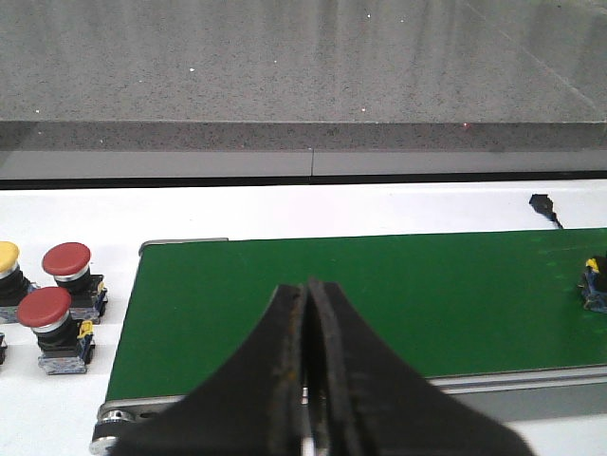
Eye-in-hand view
Input: Compute the depth of the surface at (459, 344) in camera coordinates.
Output: Approx. 35.6 cm.
Input: I want to know how far the surface at (12, 268) is from the surface at (587, 394).
Output: Approx. 48.1 cm.
Input: How far apart, point to point, are the surface at (166, 99) and the surface at (459, 344)?
Output: Approx. 43.9 cm.
